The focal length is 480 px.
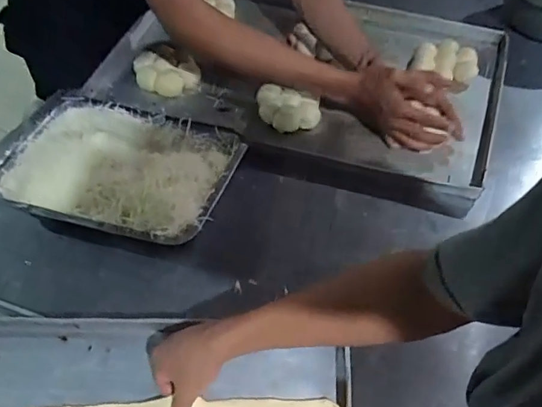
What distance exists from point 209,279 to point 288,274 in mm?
112

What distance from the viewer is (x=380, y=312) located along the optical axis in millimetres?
426

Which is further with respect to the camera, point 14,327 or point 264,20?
point 264,20

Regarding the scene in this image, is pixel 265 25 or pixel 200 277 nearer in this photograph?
pixel 200 277

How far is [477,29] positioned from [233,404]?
87.5 cm

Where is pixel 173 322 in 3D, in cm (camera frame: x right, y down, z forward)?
(-11.8, 14.9, 59.8)

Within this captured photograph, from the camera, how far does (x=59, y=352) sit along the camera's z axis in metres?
0.609

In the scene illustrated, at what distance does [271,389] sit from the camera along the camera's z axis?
0.558 metres

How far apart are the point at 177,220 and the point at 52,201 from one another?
0.191 metres

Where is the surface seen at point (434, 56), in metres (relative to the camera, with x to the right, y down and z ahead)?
(0.309, -0.267, 0.931)

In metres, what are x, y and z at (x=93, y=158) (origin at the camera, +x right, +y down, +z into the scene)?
(-0.249, -0.057, 0.738)

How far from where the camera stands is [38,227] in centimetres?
76.6

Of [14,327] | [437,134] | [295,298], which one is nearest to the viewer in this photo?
[295,298]

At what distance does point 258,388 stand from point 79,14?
0.765 m

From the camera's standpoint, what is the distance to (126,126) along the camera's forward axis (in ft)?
2.684

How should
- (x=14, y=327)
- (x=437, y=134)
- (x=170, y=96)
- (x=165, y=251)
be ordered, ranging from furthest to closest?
(x=170, y=96)
(x=437, y=134)
(x=165, y=251)
(x=14, y=327)

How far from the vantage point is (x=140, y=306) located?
676 mm

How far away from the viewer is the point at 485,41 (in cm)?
102.4

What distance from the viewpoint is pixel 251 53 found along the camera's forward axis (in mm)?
806

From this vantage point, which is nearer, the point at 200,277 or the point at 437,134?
the point at 200,277

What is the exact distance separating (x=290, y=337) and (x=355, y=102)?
48.9cm

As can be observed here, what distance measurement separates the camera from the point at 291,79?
2.710ft

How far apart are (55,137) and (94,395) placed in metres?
0.428
